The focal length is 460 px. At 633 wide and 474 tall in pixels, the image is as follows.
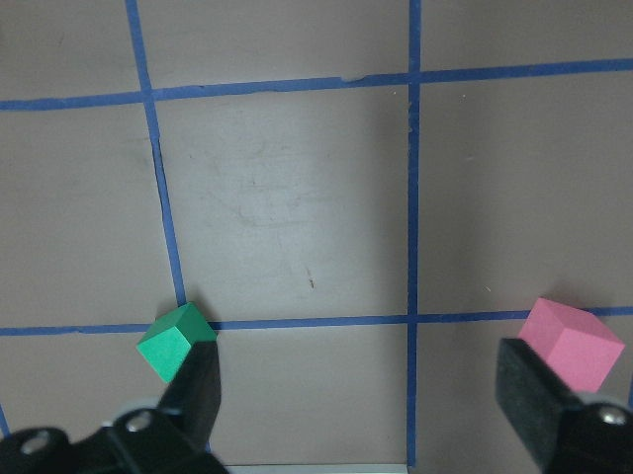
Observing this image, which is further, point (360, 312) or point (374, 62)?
point (360, 312)

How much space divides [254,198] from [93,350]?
25.8 cm

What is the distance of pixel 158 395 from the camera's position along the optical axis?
53.2cm

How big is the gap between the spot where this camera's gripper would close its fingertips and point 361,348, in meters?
0.352

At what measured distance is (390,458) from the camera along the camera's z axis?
0.548m

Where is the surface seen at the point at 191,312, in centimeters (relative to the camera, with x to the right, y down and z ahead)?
(-13.8, 8.0, 47.9)

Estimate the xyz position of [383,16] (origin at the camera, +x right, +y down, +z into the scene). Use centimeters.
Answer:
(5.0, -18.7, 39.4)

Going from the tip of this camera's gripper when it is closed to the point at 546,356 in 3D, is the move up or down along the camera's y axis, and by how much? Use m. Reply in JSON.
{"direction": "down", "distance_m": 0.074}

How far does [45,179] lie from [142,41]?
0.169 metres

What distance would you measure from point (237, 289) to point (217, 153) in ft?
0.468

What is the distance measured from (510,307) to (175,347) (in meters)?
0.340

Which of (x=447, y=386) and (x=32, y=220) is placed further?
(x=447, y=386)

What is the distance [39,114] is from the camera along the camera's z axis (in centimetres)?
43.3

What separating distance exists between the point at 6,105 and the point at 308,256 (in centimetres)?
31.8

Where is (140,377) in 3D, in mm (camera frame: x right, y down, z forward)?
(-208, 162, 525)

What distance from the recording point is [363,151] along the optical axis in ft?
1.417

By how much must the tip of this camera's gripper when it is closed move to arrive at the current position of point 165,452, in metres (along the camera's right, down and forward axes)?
(-0.041, 0.002, -0.074)

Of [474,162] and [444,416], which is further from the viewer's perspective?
[444,416]

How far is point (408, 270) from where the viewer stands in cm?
46.9

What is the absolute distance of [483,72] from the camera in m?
0.405

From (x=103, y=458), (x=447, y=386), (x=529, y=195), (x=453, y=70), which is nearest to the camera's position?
(x=103, y=458)

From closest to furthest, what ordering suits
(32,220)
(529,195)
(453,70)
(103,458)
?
(103,458) < (453,70) < (529,195) < (32,220)

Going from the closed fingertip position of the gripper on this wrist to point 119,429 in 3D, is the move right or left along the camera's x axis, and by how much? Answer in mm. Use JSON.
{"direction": "left", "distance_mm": 54}

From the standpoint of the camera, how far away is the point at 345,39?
1.318 feet

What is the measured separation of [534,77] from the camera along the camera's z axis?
1.326 ft

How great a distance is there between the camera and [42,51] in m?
0.415

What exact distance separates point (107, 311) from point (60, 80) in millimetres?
237
